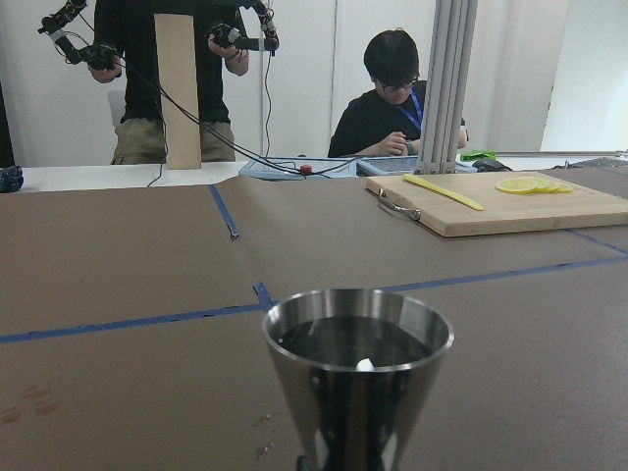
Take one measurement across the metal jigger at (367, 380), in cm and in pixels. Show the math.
True size ≈ 5.3 cm
Edges: (281, 380), (433, 380)
Size in the image = 433 - 281 = 152 px
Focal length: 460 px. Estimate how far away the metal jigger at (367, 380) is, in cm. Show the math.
Distance = focal length × true size / size in the image = 460 × 5.3 / 152 = 16.0 cm
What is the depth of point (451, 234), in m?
0.52
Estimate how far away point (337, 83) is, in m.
2.66
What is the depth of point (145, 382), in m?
0.27
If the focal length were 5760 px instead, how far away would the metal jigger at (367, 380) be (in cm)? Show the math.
Distance = focal length × true size / size in the image = 5760 × 5.3 / 152 = 200.8 cm
